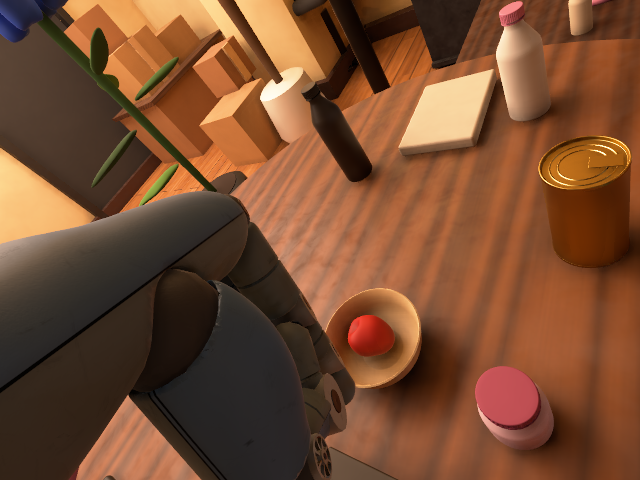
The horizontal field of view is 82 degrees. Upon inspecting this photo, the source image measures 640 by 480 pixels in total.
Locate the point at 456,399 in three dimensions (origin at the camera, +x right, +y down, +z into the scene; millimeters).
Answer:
(138, 161, 374)

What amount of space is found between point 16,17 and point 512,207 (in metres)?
1.72

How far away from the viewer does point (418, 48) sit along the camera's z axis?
103.45 inches

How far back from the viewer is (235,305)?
0.394 ft

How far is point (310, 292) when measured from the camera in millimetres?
574

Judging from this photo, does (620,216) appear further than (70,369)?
Yes

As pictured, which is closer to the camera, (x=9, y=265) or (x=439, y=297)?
(x=9, y=265)

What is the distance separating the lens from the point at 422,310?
45.5 centimetres

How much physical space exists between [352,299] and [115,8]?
4.68 metres

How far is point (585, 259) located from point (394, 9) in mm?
3154

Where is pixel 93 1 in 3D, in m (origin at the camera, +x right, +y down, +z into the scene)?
(-2.236, -2.354, 3.662)

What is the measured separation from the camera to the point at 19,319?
0.07 metres

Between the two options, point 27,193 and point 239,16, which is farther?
point 27,193

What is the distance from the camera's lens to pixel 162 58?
3362mm

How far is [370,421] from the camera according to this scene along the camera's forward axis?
1.328ft

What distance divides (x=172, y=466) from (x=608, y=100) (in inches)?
30.55

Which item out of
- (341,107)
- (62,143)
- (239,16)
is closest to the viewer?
(239,16)

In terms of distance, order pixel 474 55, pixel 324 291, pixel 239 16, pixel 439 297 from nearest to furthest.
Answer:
1. pixel 439 297
2. pixel 324 291
3. pixel 474 55
4. pixel 239 16

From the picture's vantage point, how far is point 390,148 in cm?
70.0

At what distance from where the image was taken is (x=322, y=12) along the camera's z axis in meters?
2.69

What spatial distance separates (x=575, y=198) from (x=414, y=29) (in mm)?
3036

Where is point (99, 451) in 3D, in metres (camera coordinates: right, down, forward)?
(-0.356, 0.341, 0.598)

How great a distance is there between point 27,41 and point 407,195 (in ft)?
13.62
